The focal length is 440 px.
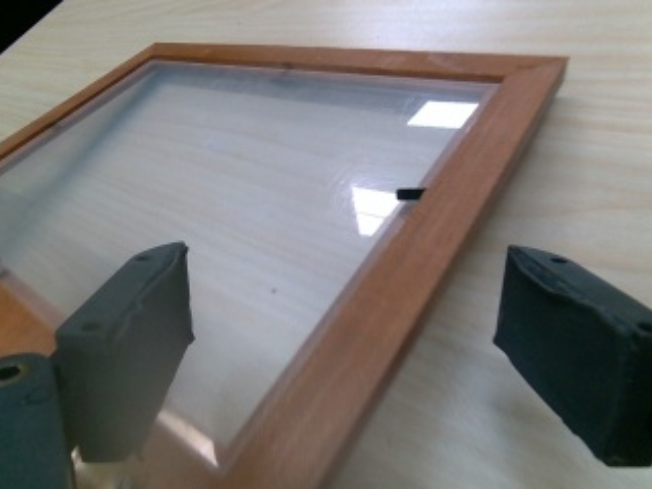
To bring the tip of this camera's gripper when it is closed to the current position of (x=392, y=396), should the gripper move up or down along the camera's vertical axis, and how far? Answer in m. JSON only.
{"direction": "down", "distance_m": 0.039}

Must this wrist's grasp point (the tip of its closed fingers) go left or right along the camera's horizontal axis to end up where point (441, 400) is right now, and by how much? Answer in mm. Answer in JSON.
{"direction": "right", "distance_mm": 29}

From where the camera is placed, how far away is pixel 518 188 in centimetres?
16.0

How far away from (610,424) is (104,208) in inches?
9.35

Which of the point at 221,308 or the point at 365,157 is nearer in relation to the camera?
the point at 221,308

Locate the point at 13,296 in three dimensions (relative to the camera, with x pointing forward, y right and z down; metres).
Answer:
(0.138, -0.101, 0.017)

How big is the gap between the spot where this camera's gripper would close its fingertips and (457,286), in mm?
52

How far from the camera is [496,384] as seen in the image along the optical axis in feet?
0.415

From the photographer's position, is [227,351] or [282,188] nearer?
[227,351]

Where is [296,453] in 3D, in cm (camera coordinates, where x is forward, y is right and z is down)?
(7.8, -0.5, 3.7)

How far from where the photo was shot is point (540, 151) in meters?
0.166

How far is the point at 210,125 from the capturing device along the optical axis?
24.6 cm

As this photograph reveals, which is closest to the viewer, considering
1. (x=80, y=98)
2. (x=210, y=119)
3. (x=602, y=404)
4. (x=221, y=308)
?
(x=602, y=404)

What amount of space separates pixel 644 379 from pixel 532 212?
9.8 centimetres

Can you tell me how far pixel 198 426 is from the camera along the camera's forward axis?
14.5 cm

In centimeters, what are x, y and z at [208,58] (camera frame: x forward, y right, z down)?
(28.3, -7.6, -12.1)

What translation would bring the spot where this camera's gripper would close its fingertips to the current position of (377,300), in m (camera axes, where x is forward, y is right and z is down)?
(-0.014, 0.008, 0.006)

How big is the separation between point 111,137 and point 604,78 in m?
0.265

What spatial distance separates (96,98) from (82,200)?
0.322 ft

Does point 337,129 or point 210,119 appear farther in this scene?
point 210,119

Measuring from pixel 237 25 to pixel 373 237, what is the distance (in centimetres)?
22.1

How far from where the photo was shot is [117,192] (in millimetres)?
240

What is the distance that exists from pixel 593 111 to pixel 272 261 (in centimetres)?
13.5

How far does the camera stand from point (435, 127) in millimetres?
190

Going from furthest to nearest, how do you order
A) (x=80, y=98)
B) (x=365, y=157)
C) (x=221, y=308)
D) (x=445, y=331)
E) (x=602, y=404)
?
(x=80, y=98)
(x=365, y=157)
(x=221, y=308)
(x=445, y=331)
(x=602, y=404)

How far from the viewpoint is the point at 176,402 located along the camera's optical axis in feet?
0.502

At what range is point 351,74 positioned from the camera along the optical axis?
229 millimetres
